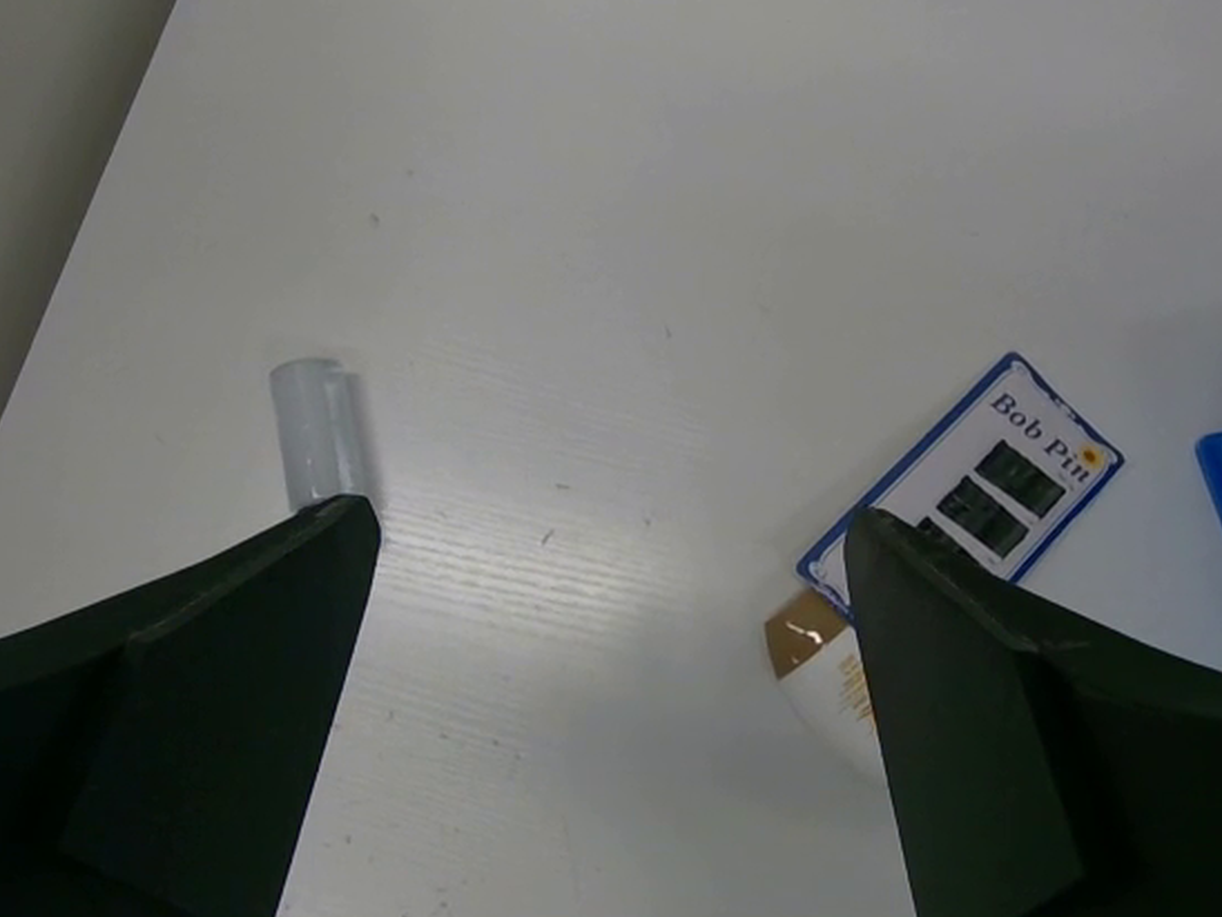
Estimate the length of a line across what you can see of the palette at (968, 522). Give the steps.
Real size ~ 7.7 cm
Edges: (903, 457), (1020, 574)
Size in the image = sqrt((1020 - 903)**2 + (574 - 457)**2) = 165 px
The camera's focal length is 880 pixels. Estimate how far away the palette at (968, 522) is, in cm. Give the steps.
Depth = focal length * real size / size in the image = 880 * 7.7 / 165 = 41.1 cm
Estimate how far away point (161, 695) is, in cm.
8.5
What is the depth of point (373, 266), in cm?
46.1
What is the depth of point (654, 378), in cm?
44.7
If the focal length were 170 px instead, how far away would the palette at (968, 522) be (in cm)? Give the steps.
Depth = focal length * real size / size in the image = 170 * 7.7 / 165 = 7.9 cm
